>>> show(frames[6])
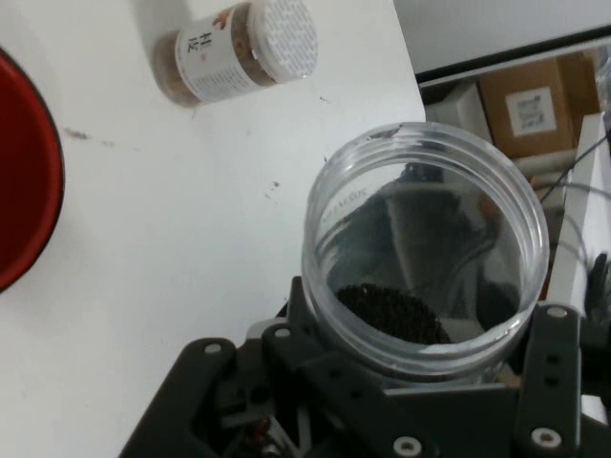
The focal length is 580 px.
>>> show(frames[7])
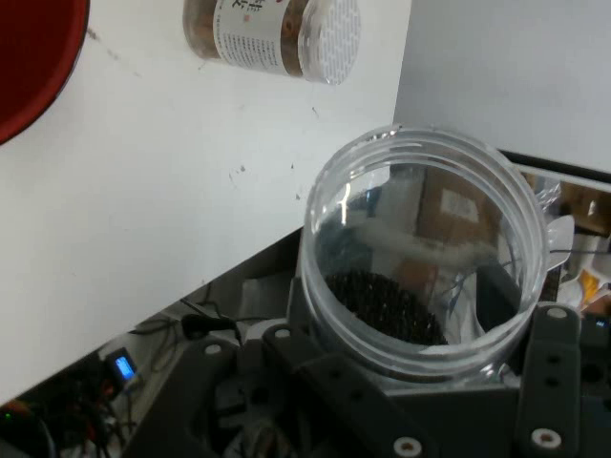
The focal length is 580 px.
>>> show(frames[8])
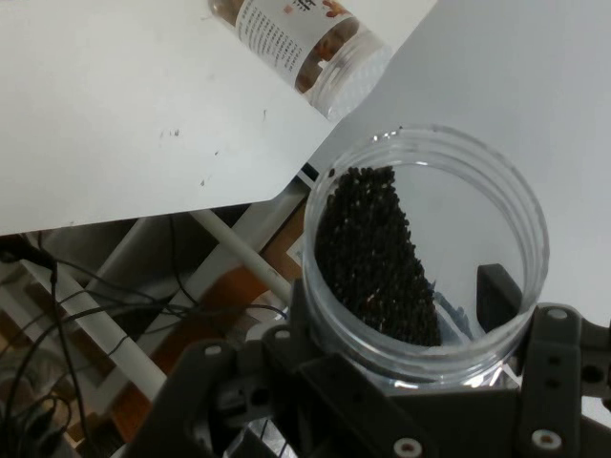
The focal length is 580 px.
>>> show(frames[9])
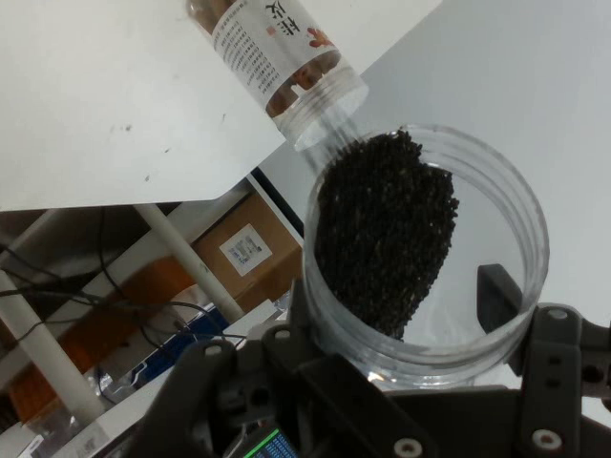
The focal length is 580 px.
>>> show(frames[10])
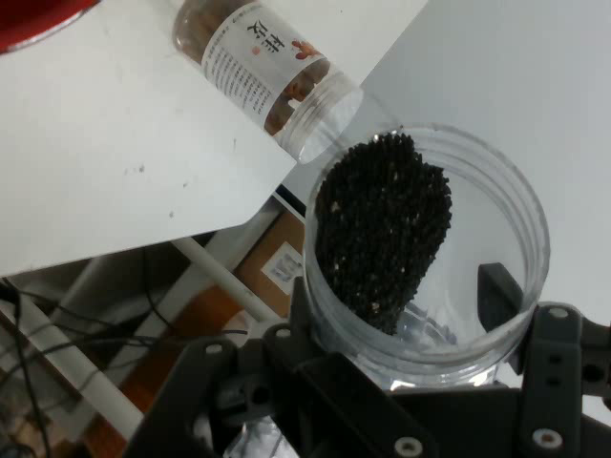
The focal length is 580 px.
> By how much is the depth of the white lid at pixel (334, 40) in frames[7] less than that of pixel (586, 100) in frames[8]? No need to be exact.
451 millimetres
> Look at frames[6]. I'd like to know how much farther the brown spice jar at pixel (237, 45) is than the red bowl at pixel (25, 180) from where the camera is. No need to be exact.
89 millimetres
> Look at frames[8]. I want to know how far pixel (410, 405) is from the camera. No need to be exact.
113 millimetres
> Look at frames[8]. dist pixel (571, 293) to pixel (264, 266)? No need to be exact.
615 millimetres
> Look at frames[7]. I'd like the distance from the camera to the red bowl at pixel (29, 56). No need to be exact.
285 millimetres
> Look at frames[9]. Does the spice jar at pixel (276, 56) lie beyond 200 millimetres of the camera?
yes
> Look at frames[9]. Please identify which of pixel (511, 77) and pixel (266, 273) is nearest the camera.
pixel (511, 77)
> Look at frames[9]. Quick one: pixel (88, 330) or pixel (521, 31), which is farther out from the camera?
pixel (88, 330)
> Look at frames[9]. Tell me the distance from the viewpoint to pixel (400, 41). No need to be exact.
928 millimetres
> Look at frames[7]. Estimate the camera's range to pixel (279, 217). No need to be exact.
654 millimetres
